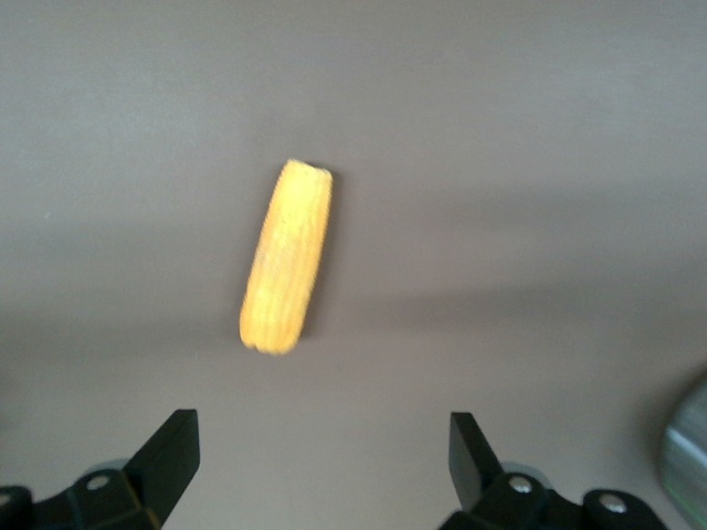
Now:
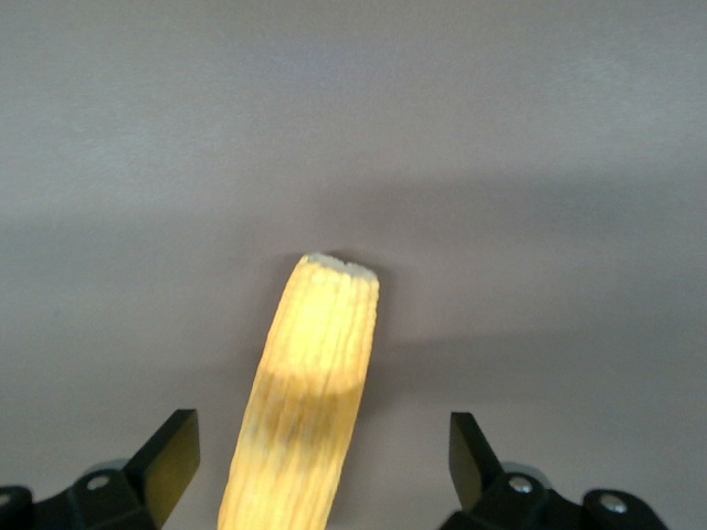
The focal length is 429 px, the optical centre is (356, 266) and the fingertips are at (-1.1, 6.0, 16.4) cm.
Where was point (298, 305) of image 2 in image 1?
[287, 184]
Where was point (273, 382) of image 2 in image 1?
[272, 226]
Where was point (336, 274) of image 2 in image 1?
[307, 167]
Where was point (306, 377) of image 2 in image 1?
[290, 221]
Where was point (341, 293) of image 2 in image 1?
[310, 176]
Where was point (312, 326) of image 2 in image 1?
[293, 194]
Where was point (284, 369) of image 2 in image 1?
[278, 218]
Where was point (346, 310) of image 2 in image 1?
[312, 187]
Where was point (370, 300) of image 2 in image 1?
[326, 183]
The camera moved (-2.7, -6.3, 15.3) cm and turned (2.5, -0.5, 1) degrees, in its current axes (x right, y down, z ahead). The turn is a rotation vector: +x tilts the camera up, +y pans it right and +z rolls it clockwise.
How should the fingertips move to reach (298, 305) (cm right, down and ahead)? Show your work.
Same point in image 1: (287, 184)
Lens distortion: small
With the camera's turn undone = (287, 184) rotated by (-2.5, 0.5, -1) degrees = (290, 205)
Shift in y = 205 - 305 = -100 px
Pixels from centre = 205 - 266 = -61 px
Depth = (focal length * move down - pixels from centre * move ahead) / shift = (429 * (-6.3) - (-61) * 15.3) / (-100) = (-2702.7 - (-933.3)) / (-100) = -1769.4 / (-100) = 17.7 cm
Right of the camera = (x - centre x) * depth / focal length = (298 - 356) * 17.7 / 429 = -2.4 cm
Down from the camera = (y - centre y) * depth / focal length = (305 - 266) * 17.7 / 429 = 1.6 cm
Offset = (right, down, depth) - fingertips = (-2.4, 1.6, 17.7) - (-1.1, 6.0, 16.4) = (-1.3, -4.4, 1.3) cm
Between the fingers? no
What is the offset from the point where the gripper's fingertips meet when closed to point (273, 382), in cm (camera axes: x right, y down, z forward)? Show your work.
Same point in image 1: (272, 226)
Lens distortion: small
With the camera's turn undone = (272, 226) rotated by (-2.5, 0.5, -1) degrees = (276, 246)
Shift in y = 246 - 382 = -136 px
Pixels from centre = 246 - 266 = -20 px
Depth = (focal length * move down - pixels from centre * move ahead) / shift = (429 * (-6.3) - (-20) * 15.3) / (-136) = (-2702.7 - (-306)) / (-136) = -2396.7 / (-136) = 17.6 cm
Right of the camera = (x - centre x) * depth / focal length = (273 - 356) * 17.6 / 429 = -3.4 cm
Down from the camera = (y - centre y) * depth / focal length = (382 - 266) * 17.6 / 429 = 4.8 cm
Offset = (right, down, depth) - fingertips = (-3.4, 4.8, 17.6) - (-1.1, 6.0, 16.4) = (-2.3, -1.2, 1.2) cm
Between the fingers? maybe
